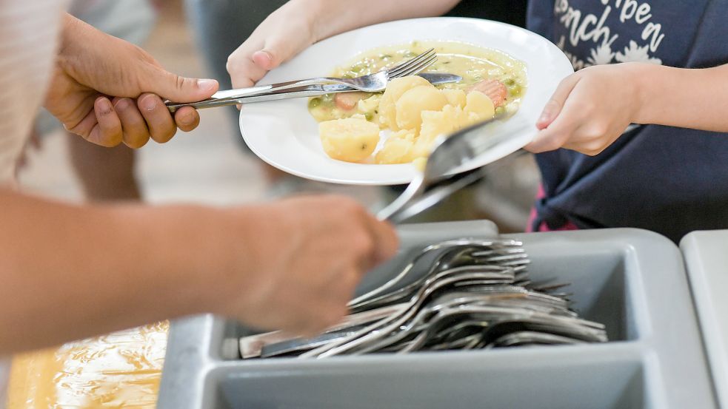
Question: Any idea how wide the boiled potato at pixel <349, 138> is (centimeters)?
Answer: ~3.9 cm

Question: Looking at this picture, how long is the white plate (centimeters)?
Answer: ~22.8 cm

Question: What is the real-world size of the metal knife at its longest (centimeters)?
Answer: ~20.5 cm

Question: Give me the range from the camera to the white plate. Measure in centimeters.
Answer: ~75.8 cm

